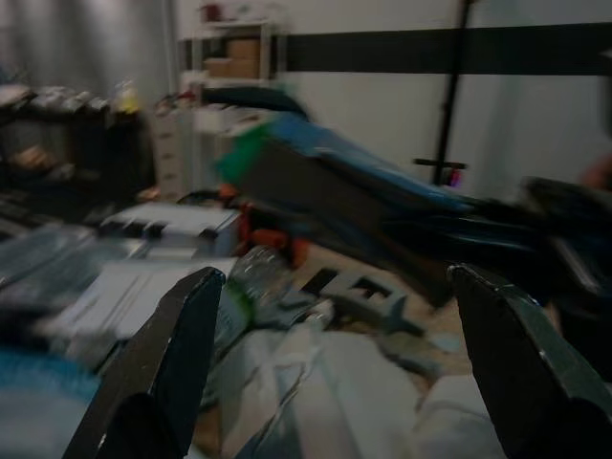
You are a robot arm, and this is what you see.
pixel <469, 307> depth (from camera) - 10 centimetres.
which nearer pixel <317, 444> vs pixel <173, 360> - Pixel <173, 360>.
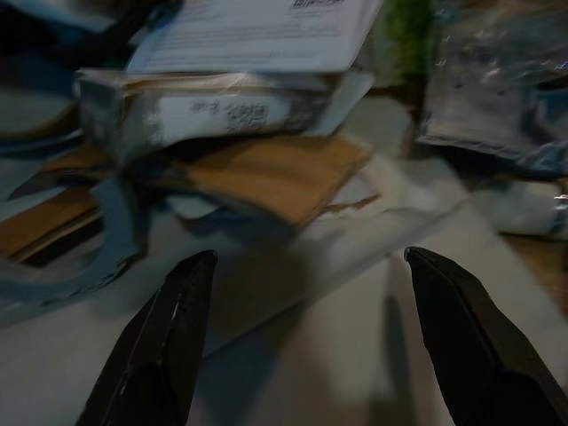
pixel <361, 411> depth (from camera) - 10 centimetres.
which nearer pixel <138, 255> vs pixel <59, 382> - Pixel <59, 382>.
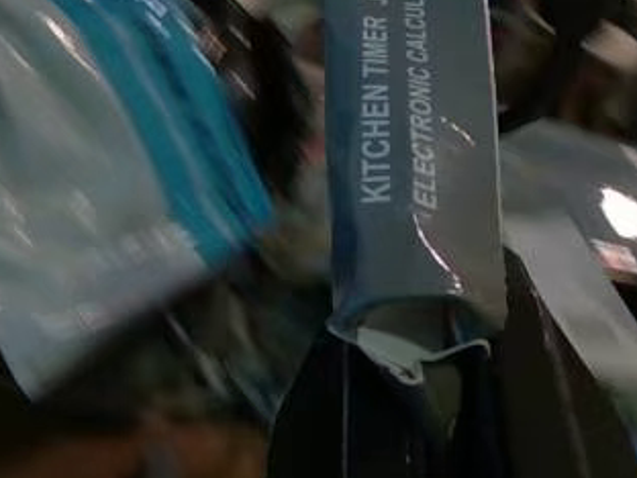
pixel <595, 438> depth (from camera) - 7 centimetres.
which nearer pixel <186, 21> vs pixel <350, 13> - Pixel <350, 13>.
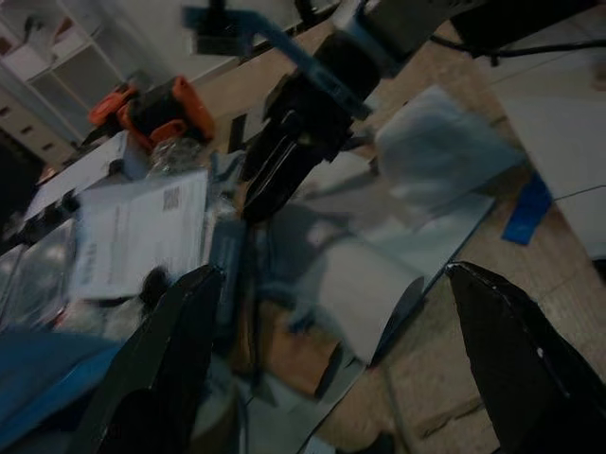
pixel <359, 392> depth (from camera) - 23 centimetres.
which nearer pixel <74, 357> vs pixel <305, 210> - Pixel <74, 357>.
